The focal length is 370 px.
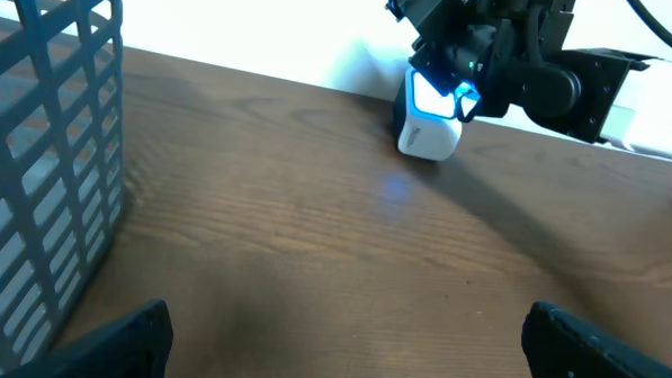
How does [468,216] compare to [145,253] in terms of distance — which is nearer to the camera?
[145,253]

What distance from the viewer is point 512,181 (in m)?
0.577

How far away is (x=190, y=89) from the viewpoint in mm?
530

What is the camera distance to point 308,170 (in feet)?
1.546

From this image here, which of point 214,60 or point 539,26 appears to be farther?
point 214,60

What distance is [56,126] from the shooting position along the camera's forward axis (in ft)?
0.576

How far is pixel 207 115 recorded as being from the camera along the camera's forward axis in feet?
1.636

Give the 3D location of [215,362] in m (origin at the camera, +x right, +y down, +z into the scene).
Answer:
(-0.094, 0.136, 0.285)

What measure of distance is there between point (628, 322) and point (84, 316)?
56.7 cm

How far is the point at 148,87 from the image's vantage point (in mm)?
509

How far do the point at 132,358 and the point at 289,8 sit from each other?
1.818ft

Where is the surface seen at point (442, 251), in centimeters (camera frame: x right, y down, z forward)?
(12.7, 7.4, 43.1)

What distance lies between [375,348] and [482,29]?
1.027 ft

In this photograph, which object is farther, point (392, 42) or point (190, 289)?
point (392, 42)

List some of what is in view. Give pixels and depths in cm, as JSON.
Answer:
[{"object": "glowing scanner", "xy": [432, 123], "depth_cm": 52.0}]

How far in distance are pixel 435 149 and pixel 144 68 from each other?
443 mm

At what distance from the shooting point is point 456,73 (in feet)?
1.217

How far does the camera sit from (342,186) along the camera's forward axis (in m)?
0.467
